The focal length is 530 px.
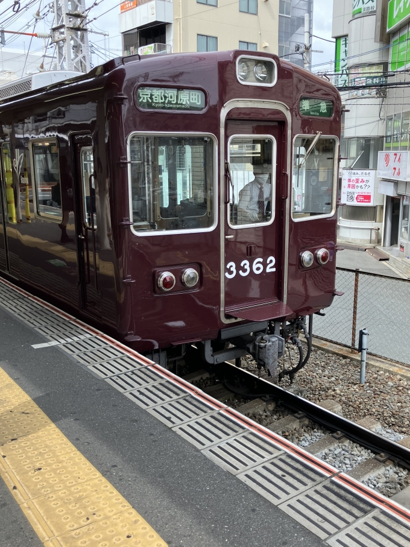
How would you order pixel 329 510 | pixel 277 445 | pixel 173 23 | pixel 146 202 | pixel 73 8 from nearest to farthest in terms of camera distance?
pixel 329 510 < pixel 277 445 < pixel 146 202 < pixel 73 8 < pixel 173 23

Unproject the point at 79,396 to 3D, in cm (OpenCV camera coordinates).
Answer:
(-85, 83, 357)

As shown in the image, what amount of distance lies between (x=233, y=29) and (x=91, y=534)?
114 feet

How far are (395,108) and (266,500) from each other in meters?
24.6

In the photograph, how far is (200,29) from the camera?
31.2 m

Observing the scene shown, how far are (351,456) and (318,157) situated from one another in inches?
116

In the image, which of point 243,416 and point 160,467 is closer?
point 160,467

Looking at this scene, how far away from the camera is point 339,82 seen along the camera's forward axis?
30.8 metres

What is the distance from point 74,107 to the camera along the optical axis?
4.77 m

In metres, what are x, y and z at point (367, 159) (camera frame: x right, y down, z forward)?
(8.46, -5.93, 27.50)

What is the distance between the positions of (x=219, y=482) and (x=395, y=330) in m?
7.41

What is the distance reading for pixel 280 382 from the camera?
639 cm

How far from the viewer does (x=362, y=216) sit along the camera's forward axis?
2808cm

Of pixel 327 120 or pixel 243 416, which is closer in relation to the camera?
pixel 243 416

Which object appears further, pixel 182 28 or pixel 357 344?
pixel 182 28

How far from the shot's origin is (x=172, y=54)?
4.37 meters

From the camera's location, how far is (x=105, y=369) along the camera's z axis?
4031mm

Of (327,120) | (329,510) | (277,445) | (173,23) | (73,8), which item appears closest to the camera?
(329,510)

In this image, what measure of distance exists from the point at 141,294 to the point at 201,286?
59 centimetres

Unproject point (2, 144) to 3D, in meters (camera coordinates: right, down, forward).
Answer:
(-2.50, -1.60, 6.54)

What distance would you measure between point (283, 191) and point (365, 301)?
725 centimetres

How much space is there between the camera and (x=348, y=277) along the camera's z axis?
1445 centimetres

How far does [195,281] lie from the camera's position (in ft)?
15.4
